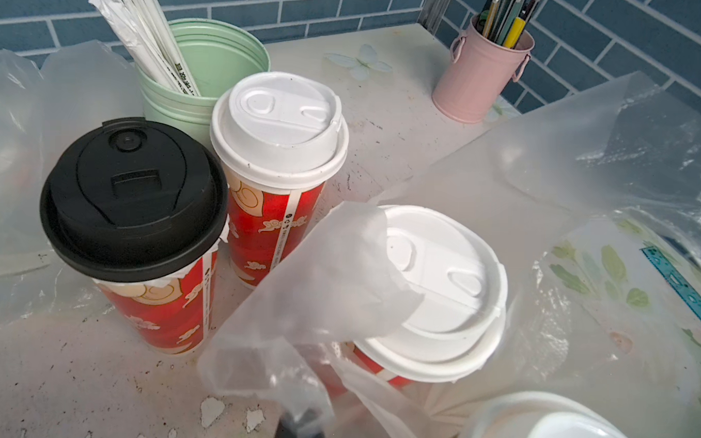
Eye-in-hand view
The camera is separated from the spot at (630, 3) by 22.0 in.
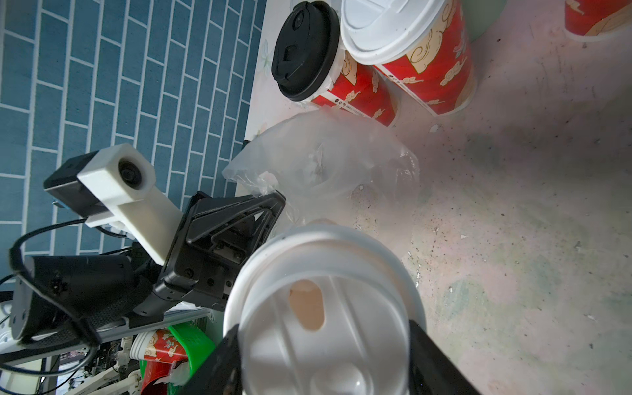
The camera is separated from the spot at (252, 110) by 26.3 in.
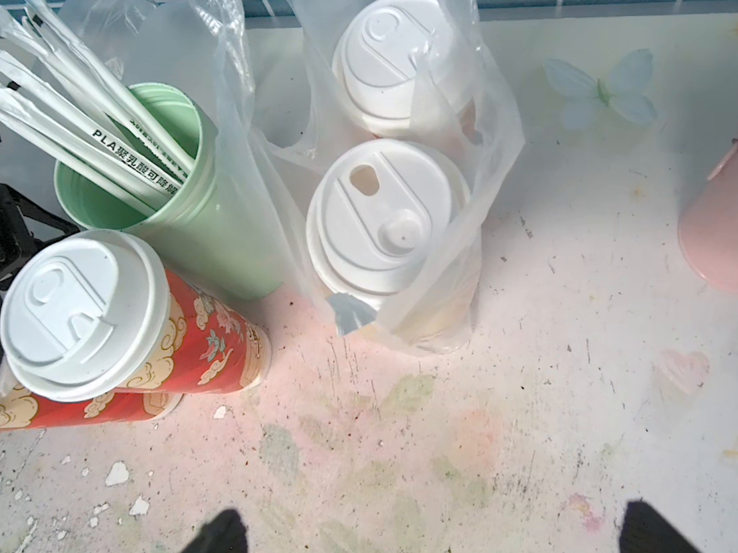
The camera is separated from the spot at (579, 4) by 18.5 in.
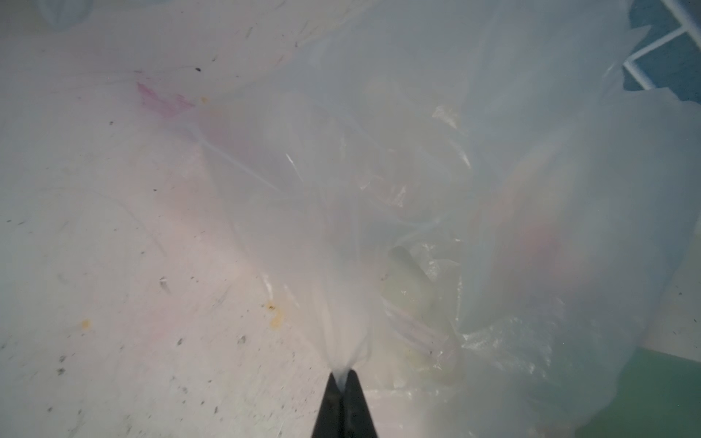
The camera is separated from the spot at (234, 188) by 6.4 in.
